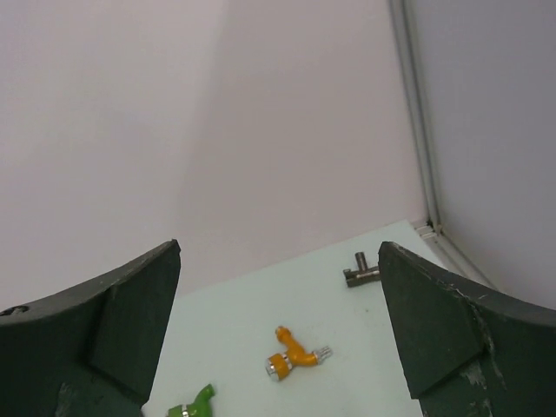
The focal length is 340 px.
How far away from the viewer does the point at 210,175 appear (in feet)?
2.401

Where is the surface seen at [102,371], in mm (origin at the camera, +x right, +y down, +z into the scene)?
(-45, 41, 85)

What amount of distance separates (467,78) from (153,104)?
54.9 cm

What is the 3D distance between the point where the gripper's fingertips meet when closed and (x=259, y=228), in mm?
656

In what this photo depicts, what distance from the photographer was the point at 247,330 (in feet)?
2.273

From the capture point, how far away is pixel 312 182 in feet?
2.493

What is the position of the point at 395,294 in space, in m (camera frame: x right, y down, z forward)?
(0.043, 0.031, 0.128)

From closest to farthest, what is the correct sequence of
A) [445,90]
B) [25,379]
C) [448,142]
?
[25,379] < [445,90] < [448,142]

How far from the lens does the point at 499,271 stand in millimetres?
605

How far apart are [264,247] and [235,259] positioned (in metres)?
0.078

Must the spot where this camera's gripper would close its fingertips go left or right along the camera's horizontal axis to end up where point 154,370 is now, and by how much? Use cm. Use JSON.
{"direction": "left", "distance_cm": 4.4}

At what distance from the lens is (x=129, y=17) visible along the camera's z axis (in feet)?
1.909

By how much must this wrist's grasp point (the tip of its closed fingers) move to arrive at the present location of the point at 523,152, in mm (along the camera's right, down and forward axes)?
(319, -94, 292)

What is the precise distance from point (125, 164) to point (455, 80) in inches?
25.08

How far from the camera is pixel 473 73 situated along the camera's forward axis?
1.606ft

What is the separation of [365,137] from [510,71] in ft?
1.062

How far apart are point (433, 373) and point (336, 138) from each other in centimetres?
65.5

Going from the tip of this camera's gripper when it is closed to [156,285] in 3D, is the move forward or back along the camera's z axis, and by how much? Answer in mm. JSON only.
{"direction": "back", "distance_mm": 28}

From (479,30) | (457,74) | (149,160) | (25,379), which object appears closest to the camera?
(25,379)

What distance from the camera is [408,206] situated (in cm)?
81.1

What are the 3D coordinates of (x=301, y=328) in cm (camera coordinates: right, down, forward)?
(3.7, 22.6, 65.0)

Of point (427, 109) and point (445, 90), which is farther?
point (427, 109)

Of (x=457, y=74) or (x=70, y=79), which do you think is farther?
(x=70, y=79)

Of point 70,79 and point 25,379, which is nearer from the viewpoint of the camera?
point 25,379

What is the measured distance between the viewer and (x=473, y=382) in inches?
3.01

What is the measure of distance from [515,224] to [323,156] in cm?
37.2

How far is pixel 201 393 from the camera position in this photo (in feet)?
1.883
